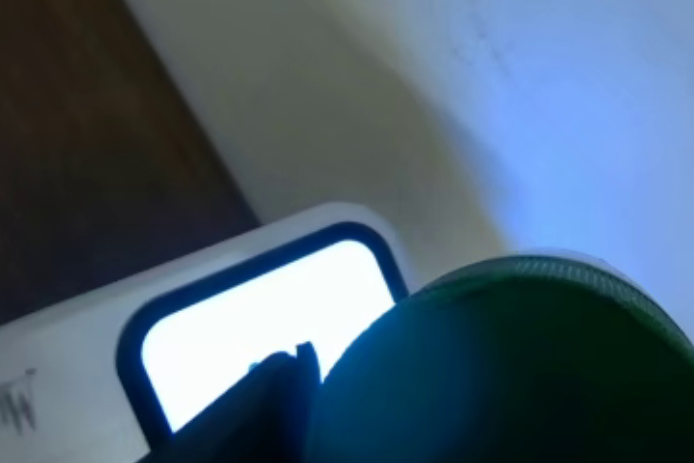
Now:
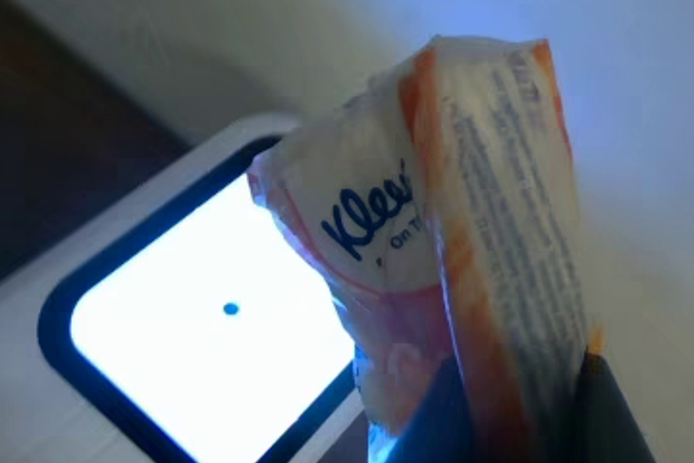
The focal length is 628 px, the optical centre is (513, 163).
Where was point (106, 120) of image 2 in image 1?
[194, 165]
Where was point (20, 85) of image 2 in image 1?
[137, 115]
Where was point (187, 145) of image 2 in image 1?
[251, 206]
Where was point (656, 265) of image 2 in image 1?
hidden
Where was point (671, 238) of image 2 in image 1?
hidden
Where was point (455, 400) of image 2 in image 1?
on the gripper
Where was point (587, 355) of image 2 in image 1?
on the gripper
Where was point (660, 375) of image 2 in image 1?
out of view
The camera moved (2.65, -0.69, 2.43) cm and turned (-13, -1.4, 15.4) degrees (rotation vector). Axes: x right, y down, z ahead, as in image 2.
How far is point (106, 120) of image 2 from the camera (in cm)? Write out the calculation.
Same point in image 1: (194, 165)
Lens distortion: small
Without the rotation = (194, 165) rotated by (13, 1.4, -15.4) degrees = (203, 107)
Disparity in x = 203 - 106 = 97 px
Pixels from centre = 203 - 513 = -310 px
Depth = (focal length × move right - pixels from centre × move ahead) / disparity = (628 × 2.65 - (-310) × 2.43) / 97 = (1664.2 - (-753.3)) / 97 = 2417.5 / 97 = 24.9 cm
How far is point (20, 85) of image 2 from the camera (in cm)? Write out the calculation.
Same point in image 1: (137, 115)
Lens distortion: small
Without the rotation = (137, 115) rotated by (13, 1.4, -15.4) degrees = (130, 73)
Disparity in x = 130 - 20 = 110 px
Pixels from centre = 130 - 513 = -383 px
Depth = (focal length × move right - pixels from centre × move ahead) / disparity = (628 × 2.65 - (-383) × 2.43) / 110 = (1664.2 - (-930.69)) / 110 = 2594.89 / 110 = 23.6 cm
